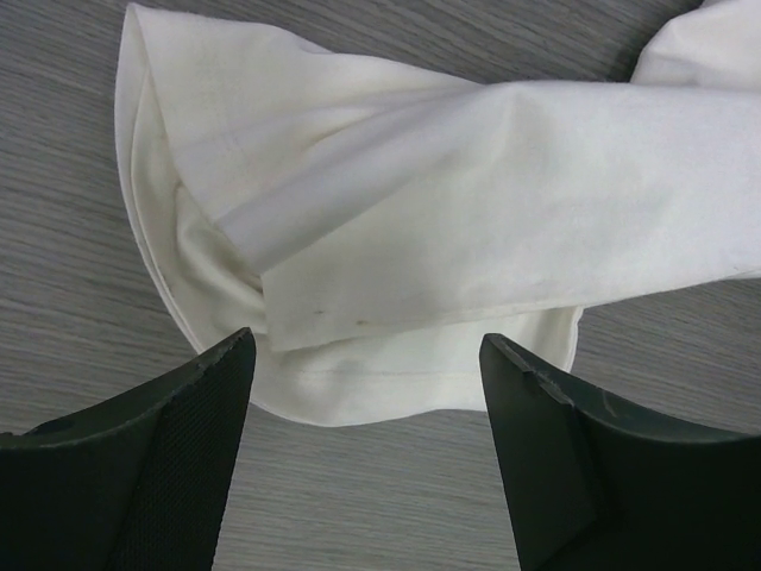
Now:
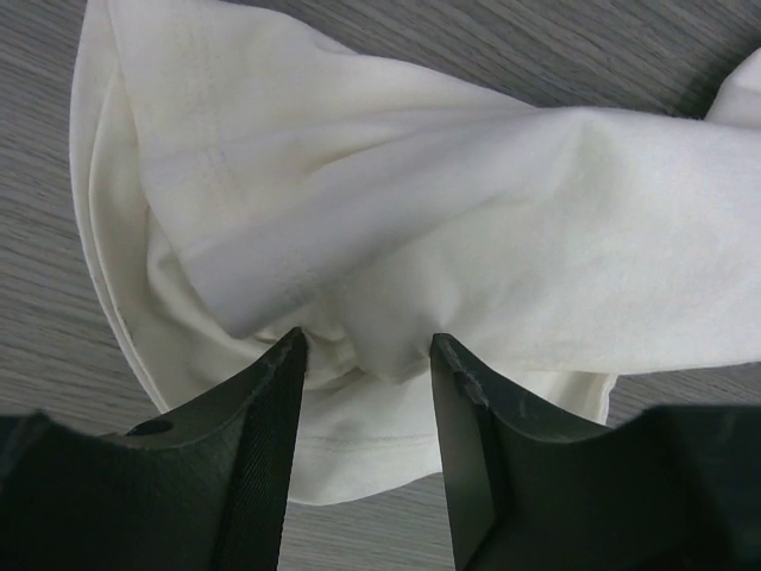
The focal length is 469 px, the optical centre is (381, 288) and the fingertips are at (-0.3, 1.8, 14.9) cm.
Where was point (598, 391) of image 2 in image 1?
[568, 322]
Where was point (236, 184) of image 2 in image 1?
[248, 162]
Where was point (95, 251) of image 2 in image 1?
[138, 222]
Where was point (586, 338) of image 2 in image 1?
[554, 276]
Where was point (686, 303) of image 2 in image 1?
[630, 234]
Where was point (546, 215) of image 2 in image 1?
[497, 171]
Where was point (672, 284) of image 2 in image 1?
[614, 219]
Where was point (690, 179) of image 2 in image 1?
[608, 130]
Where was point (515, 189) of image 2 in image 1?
[468, 149]
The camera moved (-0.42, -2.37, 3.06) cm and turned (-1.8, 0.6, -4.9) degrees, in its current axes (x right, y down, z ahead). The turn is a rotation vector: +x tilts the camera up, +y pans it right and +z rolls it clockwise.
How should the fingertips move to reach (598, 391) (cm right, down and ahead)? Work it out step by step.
Match in image 1: (568, 322)
Lens distortion: small
Corrected for the turn = (568, 322) rotated by (1.8, -0.6, 4.9) degrees = (559, 323)
Disparity in y = 323 − 391 = -68 px
Pixels from centre = 323 − 288 = 35 px
Depth = (focal length × move down − pixels from centre × move ahead) ÷ disparity = (469 × (-2.37) − 35 × 3.06) ÷ (-68) = (-1111.53 − 107.1) ÷ (-68) = -1218.63 ÷ (-68) = 17.9 cm
Right of the camera = (x − centre x) × depth ÷ focal length = (598 − 381) × 17.9 ÷ 469 = 8.3 cm
Down from the camera = (y − centre y) × depth ÷ focal length = (391 − 288) × 17.9 ÷ 469 = 3.9 cm
From the fingertips = (right, down, depth) − fingertips = (8.3, 3.9, 17.9) − (-0.3, 1.8, 14.9) = (8.6, 2.1, 3.0) cm
Would the fingertips close on that exact spot? no
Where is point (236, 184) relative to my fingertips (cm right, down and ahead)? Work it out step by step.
Match in image 1: (248, 162)
Lens distortion: small
Corrected for the turn = (248, 162) rotated by (1.8, -0.6, 4.9) degrees = (253, 134)
Disparity in y = 134 − 184 = -50 px
Pixels from centre = 134 − 288 = -154 px
Depth = (focal length × move down − pixels from centre × move ahead) ÷ disparity = (469 × (-2.37) − (-154) × 3.06) ÷ (-50) = (-1111.53 − (-471.24)) ÷ (-50) = -640.29 ÷ (-50) = 12.8 cm
Right of the camera = (x − centre x) × depth ÷ focal length = (236 − 381) × 12.8 ÷ 469 = -4.0 cm
Down from the camera = (y − centre y) × depth ÷ focal length = (184 − 288) × 12.8 ÷ 469 = -2.8 cm
From the fingertips = (right, down, depth) − fingertips = (-4.0, -2.8, 12.8) − (-0.3, 1.8, 14.9) = (-3.7, -4.6, -2.1) cm
Would the fingertips close on that exact spot? no
